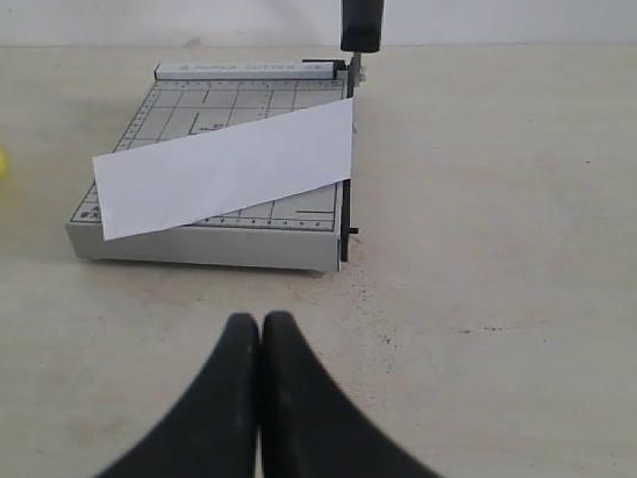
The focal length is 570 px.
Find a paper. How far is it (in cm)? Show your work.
Position in the image: (186, 180)
Endpoints: (99, 200), (351, 142)
Size in the image = √((351 − 99)² + (200 − 142)²) = 259 px
Real size ≈ 18.1 cm
Distance from the camera = focal length × real size / size in the image = 570 × 18.1 / 259 = 39.8 cm
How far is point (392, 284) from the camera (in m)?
0.358
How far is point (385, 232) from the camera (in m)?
0.396
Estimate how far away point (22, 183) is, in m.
0.480
